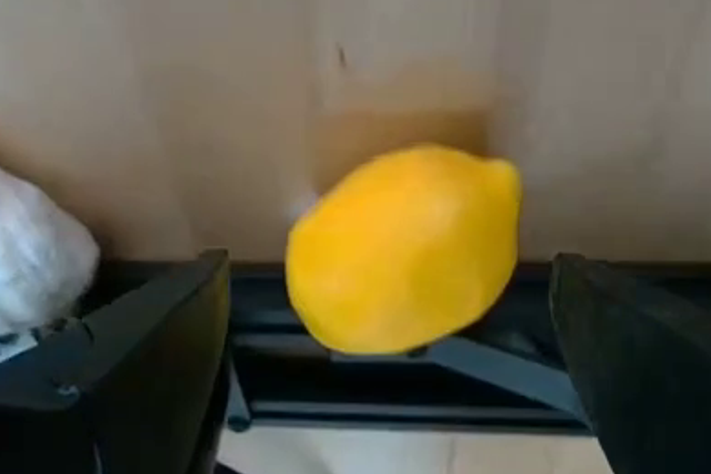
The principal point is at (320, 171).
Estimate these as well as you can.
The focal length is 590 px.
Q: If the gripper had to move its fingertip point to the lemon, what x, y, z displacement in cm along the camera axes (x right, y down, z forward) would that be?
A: [1.0, -0.1, 2.7]
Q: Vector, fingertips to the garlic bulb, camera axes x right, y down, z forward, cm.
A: [-10.1, 0.5, 6.0]
